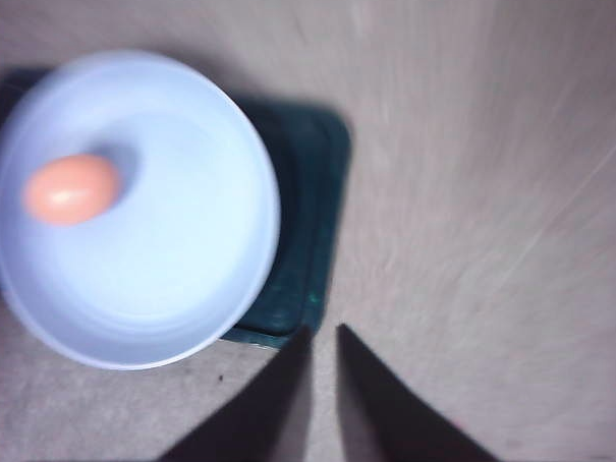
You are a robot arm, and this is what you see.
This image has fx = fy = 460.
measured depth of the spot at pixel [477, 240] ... 28.5 centimeters
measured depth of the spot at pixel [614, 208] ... 27.1 centimeters
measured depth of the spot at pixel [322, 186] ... 29.8 centimeters
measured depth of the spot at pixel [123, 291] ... 31.9 centimeters
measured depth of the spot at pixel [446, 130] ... 28.8 centimeters
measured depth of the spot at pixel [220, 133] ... 29.6 centimeters
